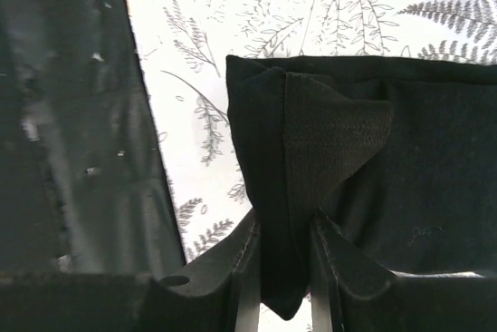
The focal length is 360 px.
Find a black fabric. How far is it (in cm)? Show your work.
Position in the image: (441, 164)
Edge pixels: (403, 58), (403, 270)
Apparent size = 270 − 58 = 212 px
Physical size ≈ 10.1 cm
Distance = focal length × physical size / apparent size = 360 × 10.1 / 212 = 17.2 cm
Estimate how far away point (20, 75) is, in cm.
18.3
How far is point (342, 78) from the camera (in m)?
0.162
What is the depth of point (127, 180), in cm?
18.8
